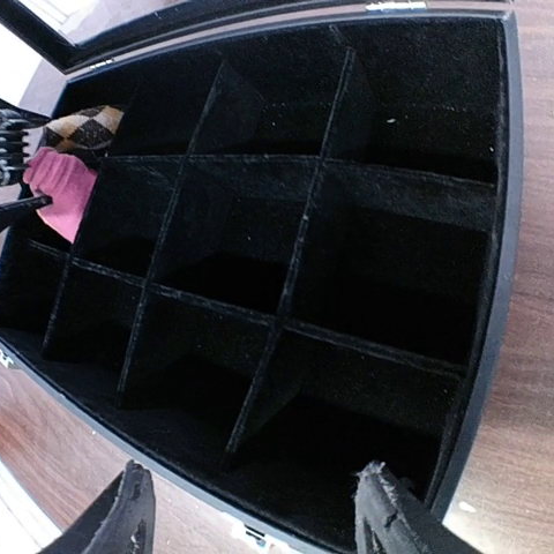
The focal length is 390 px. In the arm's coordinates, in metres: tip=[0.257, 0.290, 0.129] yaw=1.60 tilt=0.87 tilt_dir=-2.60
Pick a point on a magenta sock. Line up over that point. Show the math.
Magenta sock: at (60, 176)
Going straight down, the gripper lands at: (365, 437)
Offset right in the image ~ -0.166 m
Offset up in the image ~ 0.167 m
Image right, in the arm's axes = (cos(yaw), sin(yaw)) = (cos(1.60), sin(1.60)) = (-0.029, 1.000)
Image up, in the arm's axes = (-sin(yaw), cos(yaw)) = (-1.000, -0.029)
Move = offset right * image right + offset up * image up = -0.166 * (-0.029, 1.000) + 0.167 * (-1.000, -0.029) = (-0.162, -0.171) m
New position = tip + move = (0.257, 0.290) + (-0.162, -0.171) = (0.095, 0.119) m
Distance to move = sqrt((-0.162)**2 + (-0.171)**2) = 0.236 m
Lined up to begin with (within 0.02 m)? 0.236 >= 0.02, so no
